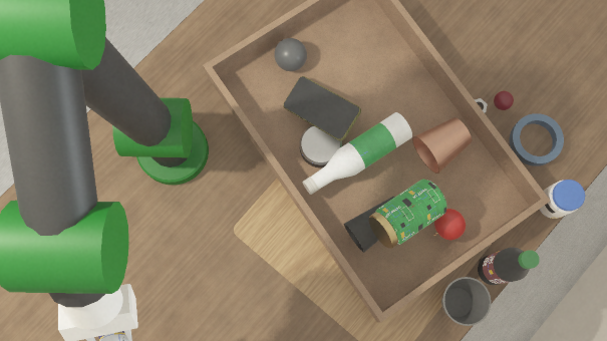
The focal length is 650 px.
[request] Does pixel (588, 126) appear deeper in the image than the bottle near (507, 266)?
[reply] yes
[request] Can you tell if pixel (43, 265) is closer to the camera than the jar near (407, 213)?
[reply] yes
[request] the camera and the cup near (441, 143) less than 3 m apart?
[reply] yes
